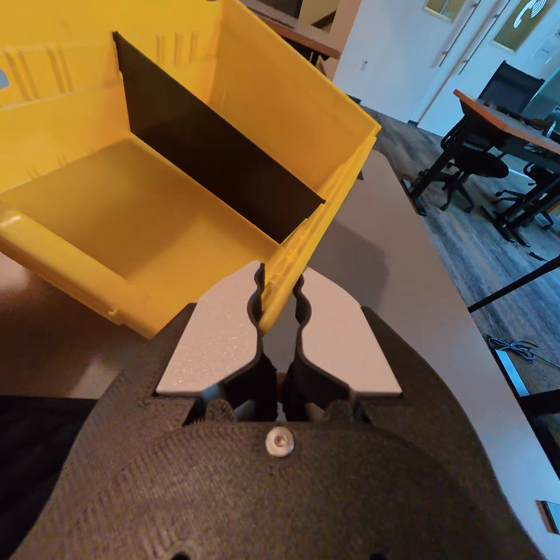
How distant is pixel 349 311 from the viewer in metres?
0.091

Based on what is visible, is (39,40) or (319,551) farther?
(39,40)

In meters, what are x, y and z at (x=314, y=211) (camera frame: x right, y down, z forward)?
(0.029, -0.058, 0.200)

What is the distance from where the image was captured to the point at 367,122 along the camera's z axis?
253 millimetres

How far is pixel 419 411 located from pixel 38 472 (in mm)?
164

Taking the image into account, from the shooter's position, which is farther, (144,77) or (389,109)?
(389,109)

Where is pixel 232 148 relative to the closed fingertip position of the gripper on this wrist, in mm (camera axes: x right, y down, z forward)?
(-38, -100, 48)

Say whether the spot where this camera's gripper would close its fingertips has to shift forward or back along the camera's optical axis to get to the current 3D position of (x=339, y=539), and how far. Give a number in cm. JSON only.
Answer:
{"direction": "back", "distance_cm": 10.7}

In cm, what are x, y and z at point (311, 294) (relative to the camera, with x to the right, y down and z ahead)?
(1.4, 0.6, 10.1)

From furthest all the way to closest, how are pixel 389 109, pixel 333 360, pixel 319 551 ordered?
pixel 389 109 → pixel 333 360 → pixel 319 551

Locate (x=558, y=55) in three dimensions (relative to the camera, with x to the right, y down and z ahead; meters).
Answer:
(3.974, -3.211, 3.357)

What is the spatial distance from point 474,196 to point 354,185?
3.280 meters

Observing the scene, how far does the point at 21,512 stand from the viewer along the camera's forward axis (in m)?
0.100

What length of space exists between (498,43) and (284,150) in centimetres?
530.2

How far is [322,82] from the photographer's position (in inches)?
9.69

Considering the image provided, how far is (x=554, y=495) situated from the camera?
0.192 m

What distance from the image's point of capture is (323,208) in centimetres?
17.5

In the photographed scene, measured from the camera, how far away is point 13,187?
167mm

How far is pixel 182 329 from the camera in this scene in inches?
3.24

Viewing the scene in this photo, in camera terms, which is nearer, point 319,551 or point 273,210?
point 319,551

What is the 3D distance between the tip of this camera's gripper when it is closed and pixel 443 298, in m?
0.270

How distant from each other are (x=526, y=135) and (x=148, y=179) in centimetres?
225.1

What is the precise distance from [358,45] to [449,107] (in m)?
1.813

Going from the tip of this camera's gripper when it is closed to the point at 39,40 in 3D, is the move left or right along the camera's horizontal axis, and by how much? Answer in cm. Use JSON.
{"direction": "left", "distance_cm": 14.1}

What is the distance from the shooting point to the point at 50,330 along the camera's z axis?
159mm

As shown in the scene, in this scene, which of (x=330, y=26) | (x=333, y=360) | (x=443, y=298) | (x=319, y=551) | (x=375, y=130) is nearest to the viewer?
(x=319, y=551)

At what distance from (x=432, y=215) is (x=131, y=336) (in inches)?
101.24
